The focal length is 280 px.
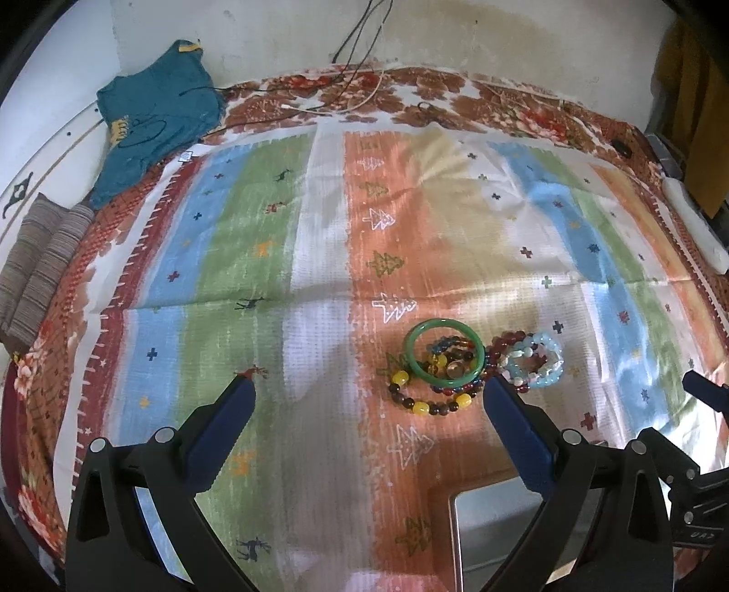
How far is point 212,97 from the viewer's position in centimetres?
53.5

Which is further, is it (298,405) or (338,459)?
(298,405)

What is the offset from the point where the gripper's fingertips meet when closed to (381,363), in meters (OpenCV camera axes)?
(0.011, 0.022, 0.117)

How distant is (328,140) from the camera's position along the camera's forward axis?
1.509ft

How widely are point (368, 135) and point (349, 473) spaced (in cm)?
53.8

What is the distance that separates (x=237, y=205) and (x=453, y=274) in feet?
1.036

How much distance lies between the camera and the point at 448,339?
26.2 centimetres

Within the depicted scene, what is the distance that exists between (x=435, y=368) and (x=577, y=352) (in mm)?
176

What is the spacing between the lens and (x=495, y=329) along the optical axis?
0.271 m

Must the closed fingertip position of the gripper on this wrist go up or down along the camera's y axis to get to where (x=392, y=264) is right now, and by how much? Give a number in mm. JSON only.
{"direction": "up", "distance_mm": 75}

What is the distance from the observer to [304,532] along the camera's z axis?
158 mm

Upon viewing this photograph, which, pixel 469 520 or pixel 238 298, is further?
pixel 238 298

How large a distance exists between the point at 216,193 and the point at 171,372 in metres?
0.298

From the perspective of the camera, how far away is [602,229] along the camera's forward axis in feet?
1.220

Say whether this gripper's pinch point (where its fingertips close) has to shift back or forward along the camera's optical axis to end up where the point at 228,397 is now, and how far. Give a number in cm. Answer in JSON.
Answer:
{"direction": "back", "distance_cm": 4.2}

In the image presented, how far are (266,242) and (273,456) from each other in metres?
0.241

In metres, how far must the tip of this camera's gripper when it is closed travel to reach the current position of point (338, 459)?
0.115

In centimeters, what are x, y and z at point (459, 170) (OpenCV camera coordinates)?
(15.0, -21.7, 41.7)

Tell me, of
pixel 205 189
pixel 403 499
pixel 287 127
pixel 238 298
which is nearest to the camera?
pixel 403 499

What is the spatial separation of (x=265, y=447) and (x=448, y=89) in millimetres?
886

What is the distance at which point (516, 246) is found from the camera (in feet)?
1.079

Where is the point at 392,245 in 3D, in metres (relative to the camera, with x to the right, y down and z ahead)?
(0.027, -0.065, 0.326)

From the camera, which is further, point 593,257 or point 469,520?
point 593,257

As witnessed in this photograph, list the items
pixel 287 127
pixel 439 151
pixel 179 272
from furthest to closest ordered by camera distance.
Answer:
pixel 287 127
pixel 439 151
pixel 179 272

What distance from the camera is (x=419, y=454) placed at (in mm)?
205

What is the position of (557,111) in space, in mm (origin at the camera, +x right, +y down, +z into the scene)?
(605, -608, 593)

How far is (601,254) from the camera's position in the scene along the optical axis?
0.323 metres
